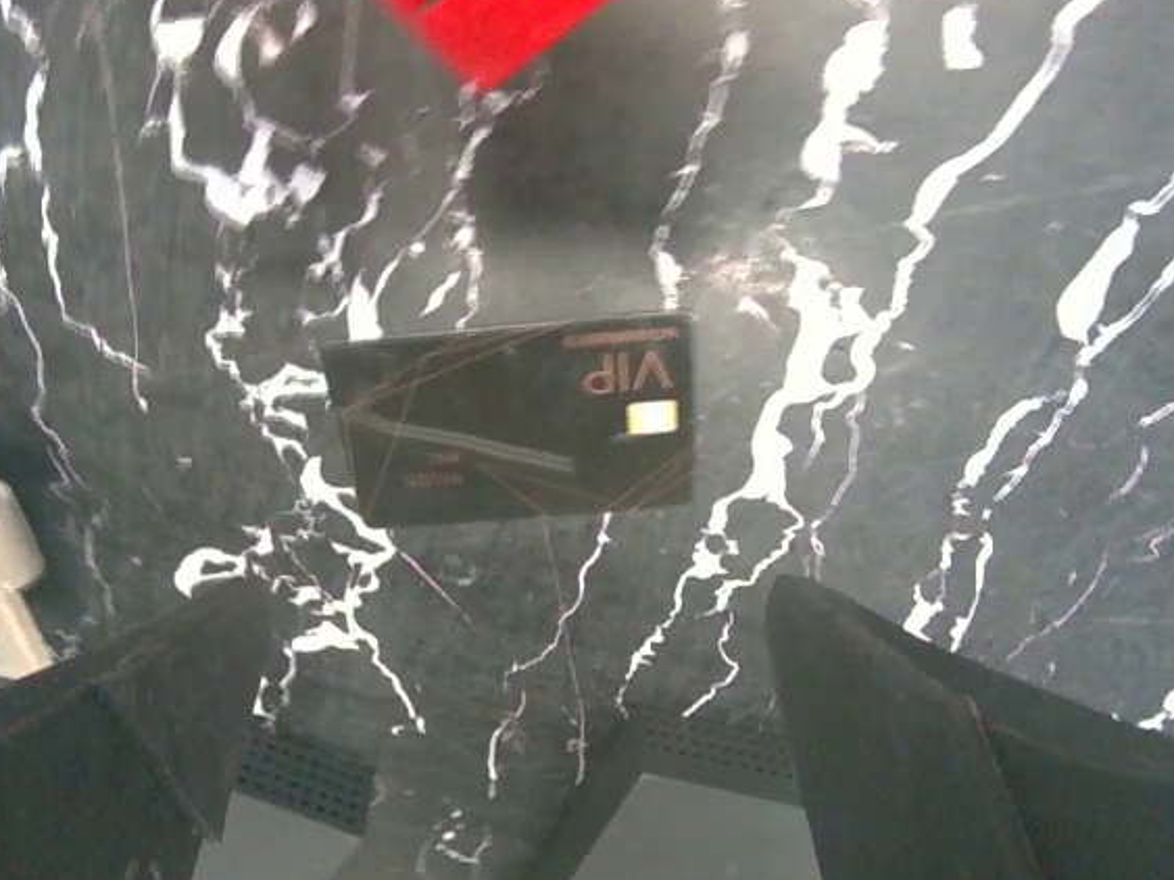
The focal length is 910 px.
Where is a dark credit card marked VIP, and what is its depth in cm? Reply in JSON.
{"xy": [522, 420], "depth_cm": 21.7}
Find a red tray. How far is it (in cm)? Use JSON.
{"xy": [491, 17], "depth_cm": 12.8}
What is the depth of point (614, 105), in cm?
17.5
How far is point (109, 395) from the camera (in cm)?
21.5
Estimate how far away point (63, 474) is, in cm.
22.9
